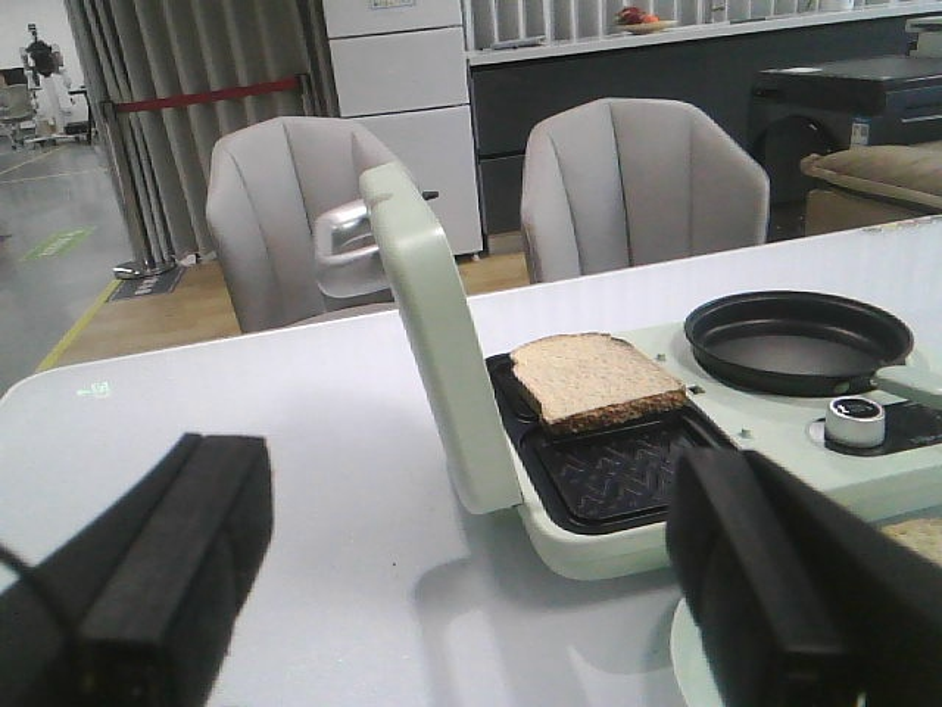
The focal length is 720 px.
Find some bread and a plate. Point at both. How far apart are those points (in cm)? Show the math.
Bread: pixel (586, 382), depth ≈ 53.9 cm
Plate: pixel (692, 669), depth ≈ 37.3 cm
Offset across the image ≈ 13.5 cm
Depth offset = 53.9 - 37.3 = 16.6 cm
Straight-line distance = √(offset across the image² + depth offset²) = √(13.5² + 16.6²) = 21.4 cm
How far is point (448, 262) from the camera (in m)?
0.337
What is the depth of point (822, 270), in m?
0.906
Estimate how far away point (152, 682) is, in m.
0.070
